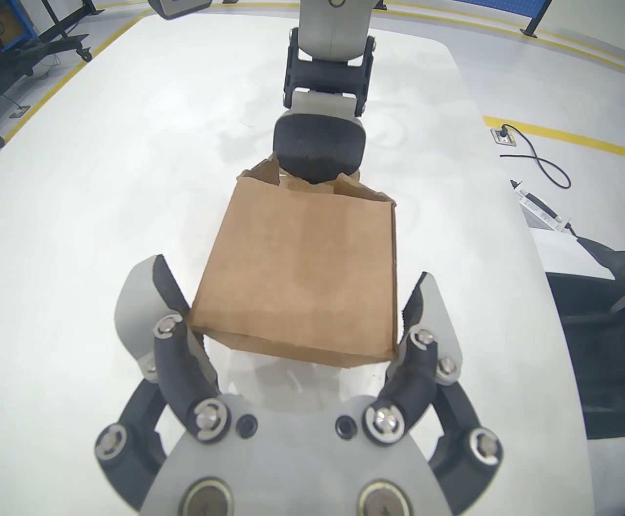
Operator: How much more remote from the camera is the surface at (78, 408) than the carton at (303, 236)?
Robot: 29 millimeters
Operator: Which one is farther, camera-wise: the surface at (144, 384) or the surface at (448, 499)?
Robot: The surface at (144, 384)
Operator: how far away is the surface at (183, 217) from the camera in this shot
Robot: 208 millimeters
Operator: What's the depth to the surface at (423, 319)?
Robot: 92 millimeters
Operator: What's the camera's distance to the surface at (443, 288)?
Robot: 188 millimeters
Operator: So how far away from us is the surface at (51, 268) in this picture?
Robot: 179 millimeters
